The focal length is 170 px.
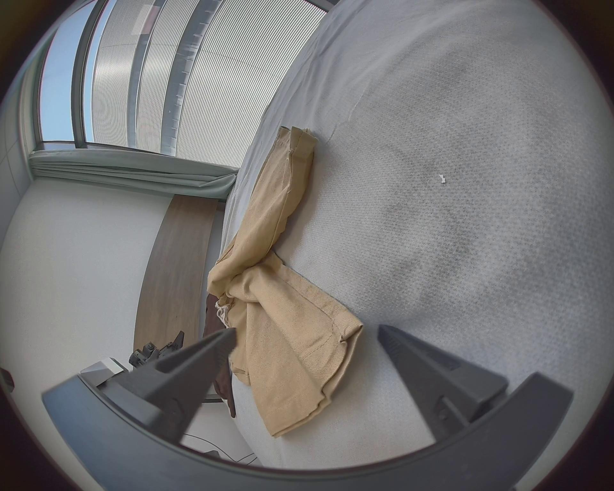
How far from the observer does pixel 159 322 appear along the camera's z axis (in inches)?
27.59

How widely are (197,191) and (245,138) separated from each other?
538mm

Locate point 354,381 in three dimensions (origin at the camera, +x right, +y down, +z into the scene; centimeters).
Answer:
(2.9, 7.9, 7.7)

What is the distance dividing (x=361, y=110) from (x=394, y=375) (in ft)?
0.574

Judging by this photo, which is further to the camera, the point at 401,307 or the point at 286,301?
the point at 286,301

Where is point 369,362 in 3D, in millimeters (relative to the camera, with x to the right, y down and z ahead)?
(34, 62, 74)

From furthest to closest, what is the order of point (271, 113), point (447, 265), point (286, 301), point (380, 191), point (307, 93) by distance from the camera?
1. point (271, 113)
2. point (307, 93)
3. point (286, 301)
4. point (380, 191)
5. point (447, 265)

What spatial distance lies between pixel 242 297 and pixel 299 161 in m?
0.180

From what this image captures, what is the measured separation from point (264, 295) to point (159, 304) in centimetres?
105.3

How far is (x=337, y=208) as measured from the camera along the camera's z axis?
11.9cm

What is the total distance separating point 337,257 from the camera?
4.34 inches

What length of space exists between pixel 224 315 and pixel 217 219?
1095 millimetres

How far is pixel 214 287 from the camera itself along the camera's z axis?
31.8 cm

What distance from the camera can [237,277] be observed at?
252 mm

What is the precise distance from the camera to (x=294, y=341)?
0.350 feet

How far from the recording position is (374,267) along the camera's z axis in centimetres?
8.5

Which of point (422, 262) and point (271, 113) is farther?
point (271, 113)

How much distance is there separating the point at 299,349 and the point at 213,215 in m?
1.382

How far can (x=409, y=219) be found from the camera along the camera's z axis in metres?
0.071

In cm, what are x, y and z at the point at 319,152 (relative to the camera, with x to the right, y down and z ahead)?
(1.4, -9.2, 14.9)

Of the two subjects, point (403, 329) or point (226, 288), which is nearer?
point (403, 329)

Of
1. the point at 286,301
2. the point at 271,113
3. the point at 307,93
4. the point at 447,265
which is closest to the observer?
the point at 447,265

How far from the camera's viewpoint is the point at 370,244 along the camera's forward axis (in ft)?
0.294
